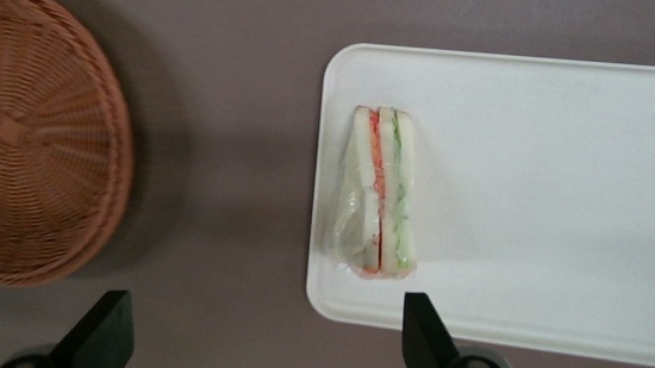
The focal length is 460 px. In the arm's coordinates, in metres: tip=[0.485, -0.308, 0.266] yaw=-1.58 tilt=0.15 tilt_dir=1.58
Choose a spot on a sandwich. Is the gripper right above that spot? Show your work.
Sandwich: at (381, 193)
Spot straight below the gripper: (333, 157)
Gap right in the image ≈ 0.042 m
Gap up in the image ≈ -0.020 m
Image right, in the arm's axes = (cos(yaw), sin(yaw)) = (cos(-1.58), sin(-1.58)) = (-0.009, -1.000)
Image up, in the arm's axes = (-sin(yaw), cos(yaw)) = (1.000, -0.009)
Move = gap right × image right + gap up × image up = 0.042 × (-0.009, -1.000) + (-0.020) × (1.000, -0.009) = (-0.020, -0.042) m
New position = tip + move = (0.485, -0.308) + (-0.020, -0.042) = (0.465, -0.350) m
Distance to move = √((-0.020)² + (-0.042)²) = 0.047 m
Lined up (within 0.02 m)? 0.047 ≥ 0.02, so no
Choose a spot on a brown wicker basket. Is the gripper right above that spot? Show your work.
Brown wicker basket: at (11, 124)
Spot straight below the gripper: (333, 157)
Gap right in the image ≈ -0.319 m
Gap up in the image ≈ 0.031 m
Image right, in the arm's axes = (cos(yaw), sin(yaw)) = (cos(-1.58), sin(-1.58)) = (-0.009, -1.000)
Image up, in the arm's axes = (-sin(yaw), cos(yaw)) = (1.000, -0.009)
Move = gap right × image right + gap up × image up = -0.319 × (-0.009, -1.000) + 0.031 × (1.000, -0.009) = (0.034, 0.319) m
New position = tip + move = (0.485, -0.308) + (0.034, 0.319) = (0.519, 0.011) m
Distance to move = √(0.034² + 0.319²) = 0.321 m
Lined up (within 0.02 m)? 0.321 ≥ 0.02, so no
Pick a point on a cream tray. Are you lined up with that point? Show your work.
Cream tray: at (553, 203)
Spot straight below the gripper: (333, 157)
Gap right in the image ≈ 0.193 m
Gap up in the image ≈ -0.039 m
Image right, in the arm's axes = (cos(yaw), sin(yaw)) = (cos(-1.58), sin(-1.58)) = (-0.009, -1.000)
Image up, in the arm's axes = (-sin(yaw), cos(yaw)) = (1.000, -0.009)
Move = gap right × image right + gap up × image up = 0.193 × (-0.009, -1.000) + (-0.039) × (1.000, -0.009) = (-0.041, -0.193) m
New position = tip + move = (0.485, -0.308) + (-0.041, -0.193) = (0.444, -0.501) m
Distance to move = √((-0.041)² + (-0.193)²) = 0.197 m
Lined up (within 0.02 m)? 0.197 ≥ 0.02, so no
